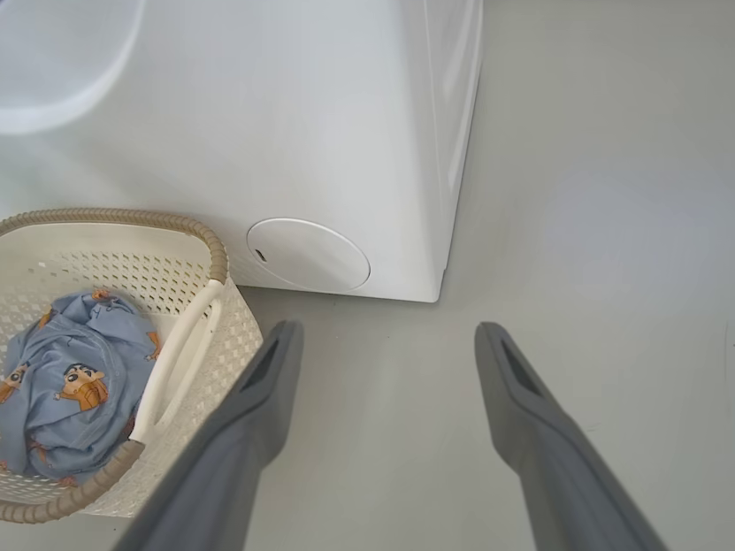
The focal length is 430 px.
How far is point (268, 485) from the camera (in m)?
0.345
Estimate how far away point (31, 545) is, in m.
0.353
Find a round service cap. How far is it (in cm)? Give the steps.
Position in the image: (309, 255)
Edges: (248, 232), (367, 278)
Size in pixels = √((367 − 248)² + (278 − 232)²) = 128 px
Real size ≈ 10.8 cm
Depth = focal length × real size / size in pixels = 430 × 10.8 / 128 = 36.3 cm
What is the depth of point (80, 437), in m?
0.356
